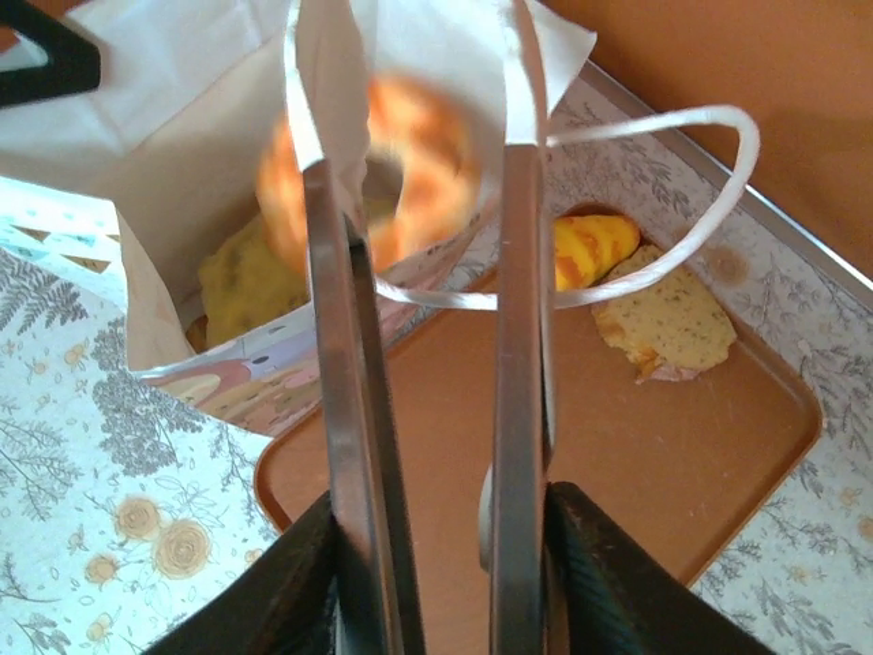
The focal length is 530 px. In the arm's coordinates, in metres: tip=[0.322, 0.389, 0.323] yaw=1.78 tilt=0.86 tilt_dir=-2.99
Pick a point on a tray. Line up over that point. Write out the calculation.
Tray: at (679, 457)
Going straight down, the gripper lands at: (421, 540)
Offset right in the picture ≈ 0.198 m
Offset up in the picture ≈ 0.057 m
Picture right, in the arm's axes = (cos(yaw), sin(yaw)) = (cos(1.78), sin(1.78)) = (-0.208, 0.978)
Picture up, in the arm's axes = (-sin(yaw), cos(yaw)) = (-0.978, -0.208)
Move = offset right · picture right + offset up · picture up = 0.198 · (-0.208, 0.978) + 0.057 · (-0.978, -0.208) = (-0.097, 0.182) m
Target = tip + move = (0.322, 0.389) + (-0.097, 0.182) = (0.225, 0.571) m
Length of the move = √((-0.097)² + 0.182²) = 0.206 m
Lined up to begin with (within 0.02 m)? 0.206 ≥ 0.02, so no
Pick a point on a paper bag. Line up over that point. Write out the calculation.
Paper bag: at (173, 164)
Going straight down, the gripper lands at: (421, 540)
Offset right in the picture ≈ -0.119 m
Offset up in the picture ≈ 0.160 m
Picture right, in the arm's axes = (cos(yaw), sin(yaw)) = (cos(1.78), sin(1.78)) = (-0.208, 0.978)
Picture up, in the arm's axes = (-sin(yaw), cos(yaw)) = (-0.978, -0.208)
Move = offset right · picture right + offset up · picture up = -0.119 · (-0.208, 0.978) + 0.160 · (-0.978, -0.208) = (-0.132, -0.150) m
Target = tip + move = (0.322, 0.389) + (-0.132, -0.150) = (0.190, 0.239) m
Length of the move = √((-0.132)² + (-0.150)²) = 0.200 m
Lined up to begin with (within 0.02 m)? 0.200 ≥ 0.02, so no
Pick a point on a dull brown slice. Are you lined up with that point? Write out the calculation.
Dull brown slice: at (671, 326)
Going straight down, the gripper lands at: (421, 540)
Offset right in the picture ≈ 0.196 m
Offset up in the picture ≈ 0.155 m
Picture right, in the arm's axes = (cos(yaw), sin(yaw)) = (cos(1.78), sin(1.78)) = (-0.208, 0.978)
Picture up, in the arm's axes = (-sin(yaw), cos(yaw)) = (-0.978, -0.208)
Move = offset right · picture right + offset up · picture up = 0.196 · (-0.208, 0.978) + 0.155 · (-0.978, -0.208) = (-0.192, 0.159) m
Target = tip + move = (0.322, 0.389) + (-0.192, 0.159) = (0.130, 0.548) m
Length of the move = √((-0.192)² + 0.159²) = 0.249 m
Lined up (within 0.02 m)? 0.249 ≥ 0.02, so no
